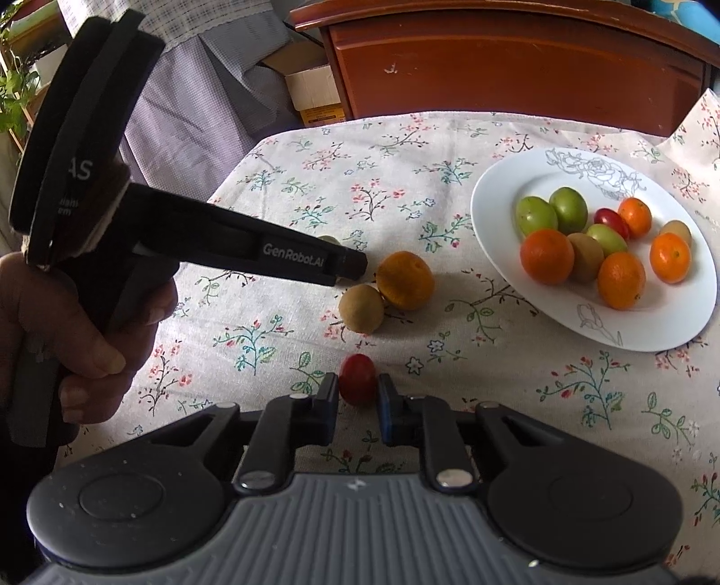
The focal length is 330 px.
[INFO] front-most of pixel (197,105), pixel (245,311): pixel (245,311)
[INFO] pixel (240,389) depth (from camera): 189 mm
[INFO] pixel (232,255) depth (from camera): 105 mm
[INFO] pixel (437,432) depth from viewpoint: 75 mm
